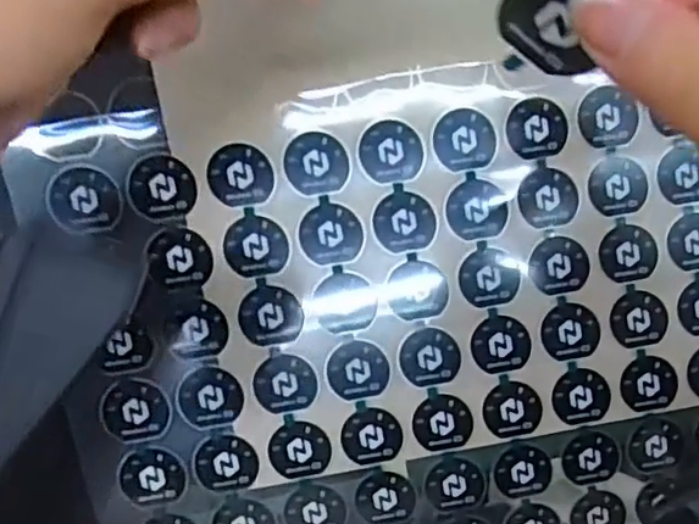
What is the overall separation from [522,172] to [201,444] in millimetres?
167

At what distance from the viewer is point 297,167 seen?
0.289 metres

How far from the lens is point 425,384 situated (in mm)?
278

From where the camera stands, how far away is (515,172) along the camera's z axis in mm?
277

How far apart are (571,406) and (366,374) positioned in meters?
0.085

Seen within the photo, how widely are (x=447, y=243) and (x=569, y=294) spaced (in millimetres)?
53

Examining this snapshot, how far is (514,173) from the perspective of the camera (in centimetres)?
27.7

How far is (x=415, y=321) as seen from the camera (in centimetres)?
28.0

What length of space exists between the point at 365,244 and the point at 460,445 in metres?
0.090

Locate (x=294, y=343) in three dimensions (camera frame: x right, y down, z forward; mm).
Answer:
(-20, 33, 286)

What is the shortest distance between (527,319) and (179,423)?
144 millimetres

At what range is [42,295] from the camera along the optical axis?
18.0 centimetres

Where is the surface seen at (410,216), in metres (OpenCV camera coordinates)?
(0.025, -0.018, 0.282)

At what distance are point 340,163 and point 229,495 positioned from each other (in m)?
0.139

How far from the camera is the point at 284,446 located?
0.285 metres

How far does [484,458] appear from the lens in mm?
274

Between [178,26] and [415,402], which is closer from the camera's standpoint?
[178,26]

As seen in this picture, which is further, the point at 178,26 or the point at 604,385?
the point at 604,385

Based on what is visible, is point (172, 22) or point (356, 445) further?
point (356, 445)

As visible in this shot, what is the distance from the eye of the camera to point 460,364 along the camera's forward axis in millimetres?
276

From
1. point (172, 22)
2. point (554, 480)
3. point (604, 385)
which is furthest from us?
point (554, 480)

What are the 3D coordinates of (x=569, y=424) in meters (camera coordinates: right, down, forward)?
(0.090, 0.066, 0.269)

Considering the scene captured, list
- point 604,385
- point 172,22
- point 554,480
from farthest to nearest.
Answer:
point 554,480 > point 604,385 > point 172,22
